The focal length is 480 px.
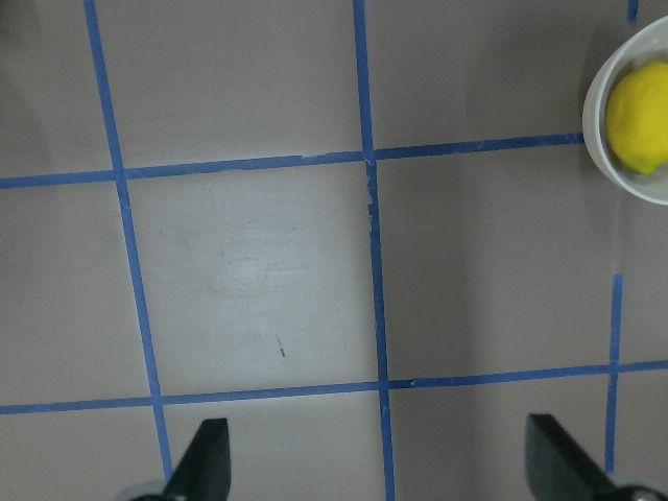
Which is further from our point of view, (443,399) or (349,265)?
(443,399)

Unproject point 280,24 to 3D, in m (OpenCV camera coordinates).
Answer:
(-0.050, -0.203, 0.430)

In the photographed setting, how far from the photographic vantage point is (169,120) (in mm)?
449

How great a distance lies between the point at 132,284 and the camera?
48.3cm

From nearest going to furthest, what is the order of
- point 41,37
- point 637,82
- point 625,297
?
1. point 637,82
2. point 41,37
3. point 625,297

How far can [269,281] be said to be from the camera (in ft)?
1.583

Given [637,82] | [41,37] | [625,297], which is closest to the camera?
[637,82]

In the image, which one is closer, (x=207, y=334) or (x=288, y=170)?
(x=288, y=170)

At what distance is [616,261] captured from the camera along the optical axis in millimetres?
478

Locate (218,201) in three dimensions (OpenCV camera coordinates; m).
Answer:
(-0.113, -0.049, 0.465)

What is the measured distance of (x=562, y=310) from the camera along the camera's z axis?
1.605 ft

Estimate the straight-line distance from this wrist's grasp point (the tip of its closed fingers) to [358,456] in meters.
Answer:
0.401

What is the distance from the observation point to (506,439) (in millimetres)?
521

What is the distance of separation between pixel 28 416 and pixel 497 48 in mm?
600

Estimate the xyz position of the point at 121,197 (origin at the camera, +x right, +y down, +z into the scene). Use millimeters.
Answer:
(-206, -52, 464)

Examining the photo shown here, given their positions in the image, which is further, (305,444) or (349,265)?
(305,444)

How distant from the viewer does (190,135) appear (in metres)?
0.452

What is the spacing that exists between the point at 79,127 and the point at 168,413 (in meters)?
0.301

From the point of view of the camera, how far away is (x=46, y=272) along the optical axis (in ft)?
1.577

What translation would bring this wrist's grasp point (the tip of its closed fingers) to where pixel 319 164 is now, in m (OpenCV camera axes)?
(-0.028, -0.141, 0.297)

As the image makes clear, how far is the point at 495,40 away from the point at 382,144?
5.30 inches

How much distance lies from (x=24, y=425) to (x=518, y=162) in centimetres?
57.7

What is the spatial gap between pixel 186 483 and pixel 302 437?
435 mm

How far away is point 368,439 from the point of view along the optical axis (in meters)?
0.521

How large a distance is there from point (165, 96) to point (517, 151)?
0.330 m

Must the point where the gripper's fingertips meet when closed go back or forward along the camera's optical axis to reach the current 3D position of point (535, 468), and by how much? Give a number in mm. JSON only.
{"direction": "back", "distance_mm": 23}

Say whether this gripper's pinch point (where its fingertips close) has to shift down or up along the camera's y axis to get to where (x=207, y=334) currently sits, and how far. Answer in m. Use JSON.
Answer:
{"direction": "down", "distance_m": 0.027}
